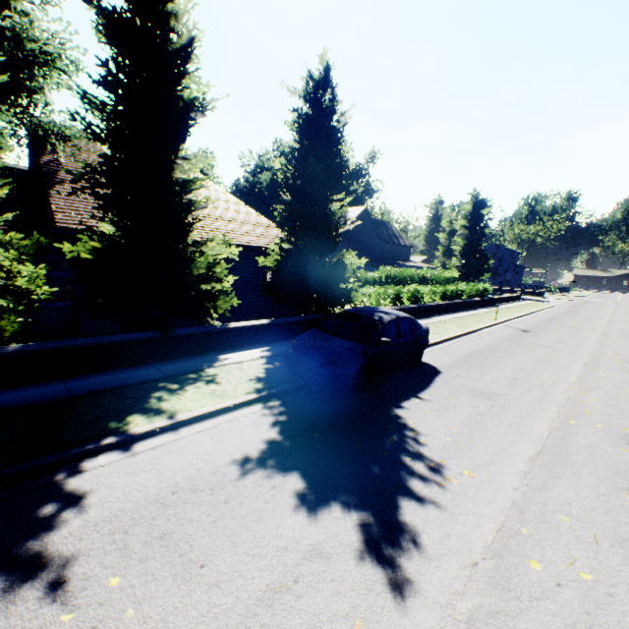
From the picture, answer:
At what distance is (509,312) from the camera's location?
24.0 m

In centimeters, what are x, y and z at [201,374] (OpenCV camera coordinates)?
(-266, 143, 742)

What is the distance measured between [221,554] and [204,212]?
1360 cm

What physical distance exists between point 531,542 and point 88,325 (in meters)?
12.4

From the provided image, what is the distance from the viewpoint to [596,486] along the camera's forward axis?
4.42 metres

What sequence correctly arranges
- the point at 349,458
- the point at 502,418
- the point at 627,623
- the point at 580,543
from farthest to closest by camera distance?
the point at 502,418 → the point at 349,458 → the point at 580,543 → the point at 627,623

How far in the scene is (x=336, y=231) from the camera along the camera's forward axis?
1320 cm

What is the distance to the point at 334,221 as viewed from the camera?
13703 mm

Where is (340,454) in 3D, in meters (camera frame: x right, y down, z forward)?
(0.40, 2.14, 4.81)

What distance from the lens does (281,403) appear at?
254 inches

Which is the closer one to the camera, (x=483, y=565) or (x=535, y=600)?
(x=535, y=600)

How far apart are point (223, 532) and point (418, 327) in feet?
24.4

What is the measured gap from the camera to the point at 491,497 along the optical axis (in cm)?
407

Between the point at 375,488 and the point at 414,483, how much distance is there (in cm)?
57

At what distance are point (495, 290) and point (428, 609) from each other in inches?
2194

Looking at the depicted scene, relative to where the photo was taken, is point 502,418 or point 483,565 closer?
point 483,565

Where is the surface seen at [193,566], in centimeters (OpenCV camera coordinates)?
(-113, 235, 293)

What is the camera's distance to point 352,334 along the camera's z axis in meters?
7.74

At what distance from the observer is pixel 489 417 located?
20.9 ft

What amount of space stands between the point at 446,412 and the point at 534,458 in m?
1.68

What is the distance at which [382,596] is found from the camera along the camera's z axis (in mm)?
2773

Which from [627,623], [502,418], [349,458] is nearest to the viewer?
[627,623]

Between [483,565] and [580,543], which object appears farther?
[580,543]
